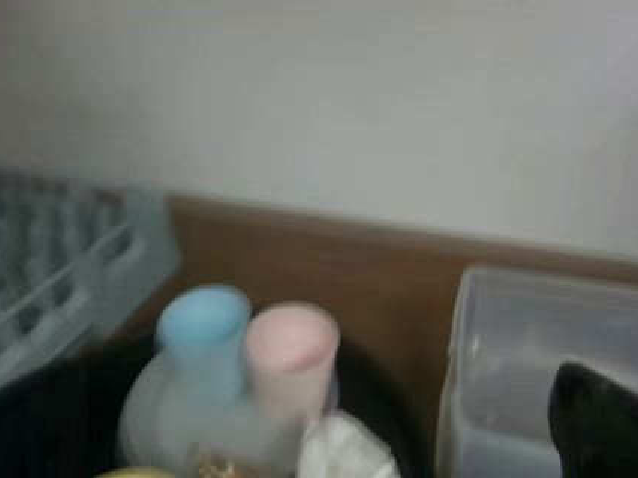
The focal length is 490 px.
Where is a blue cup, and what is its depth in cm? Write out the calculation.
Position in the image: (204, 319)
Edges: (198, 397), (205, 286)
Apparent size = √((205 − 198)² + (397 − 286)²) = 111 px
Physical size ≈ 9.8 cm
Depth = focal length × physical size ÷ apparent size = 490 × 9.8 ÷ 111 = 43.3 cm
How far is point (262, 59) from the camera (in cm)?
66.5
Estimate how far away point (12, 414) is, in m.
0.073
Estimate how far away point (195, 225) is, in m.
0.754
